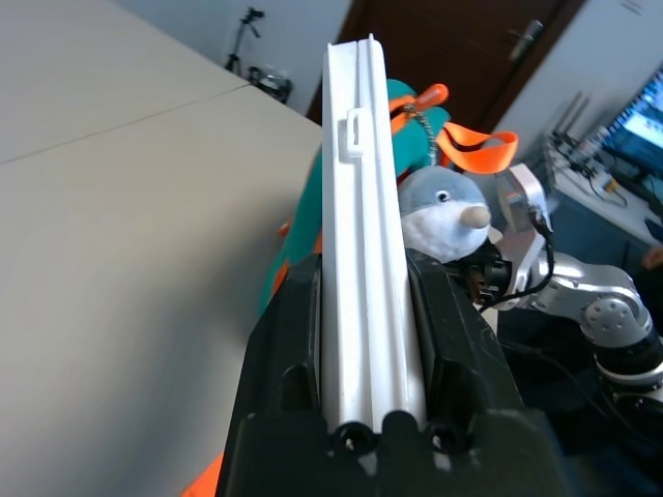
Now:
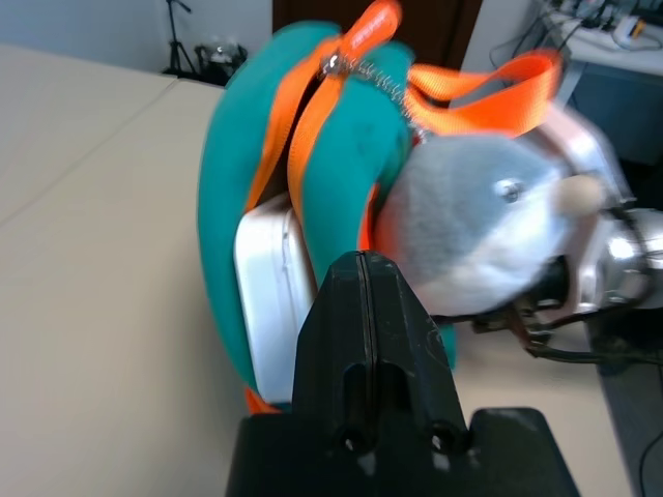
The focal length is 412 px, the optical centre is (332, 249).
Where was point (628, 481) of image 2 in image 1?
hidden
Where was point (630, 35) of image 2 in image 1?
[604, 188]
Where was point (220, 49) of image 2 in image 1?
[270, 76]
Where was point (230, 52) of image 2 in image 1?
[278, 81]
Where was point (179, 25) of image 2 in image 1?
[244, 44]
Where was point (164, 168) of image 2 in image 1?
[235, 142]
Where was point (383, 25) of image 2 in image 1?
[437, 97]
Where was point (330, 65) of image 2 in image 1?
[408, 108]
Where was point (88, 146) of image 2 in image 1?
[183, 106]
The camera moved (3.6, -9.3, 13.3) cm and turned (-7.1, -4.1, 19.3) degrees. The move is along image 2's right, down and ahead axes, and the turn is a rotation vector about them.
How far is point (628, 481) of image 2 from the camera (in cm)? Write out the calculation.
Same point in image 1: hidden, so can't triangulate
Estimated depth ≈ 30.9 cm
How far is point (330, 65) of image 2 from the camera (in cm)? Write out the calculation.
Same point in image 1: (408, 108)
Lens distortion: small
Corrected for the turn = (408, 108) rotated by (7.1, 4.1, -19.3) degrees = (380, 23)
Disparity in x = 380 − 330 = 50 px
Pixels from centre = 380 − 332 = 48 px
Depth = (focal length × move right − pixels from centre × move ahead) ÷ disparity = (412 × 3.6 − 48 × 13.3) ÷ 50 = (1483.2 − 638.4) ÷ 50 = 844.8 ÷ 50 = 16.9 cm
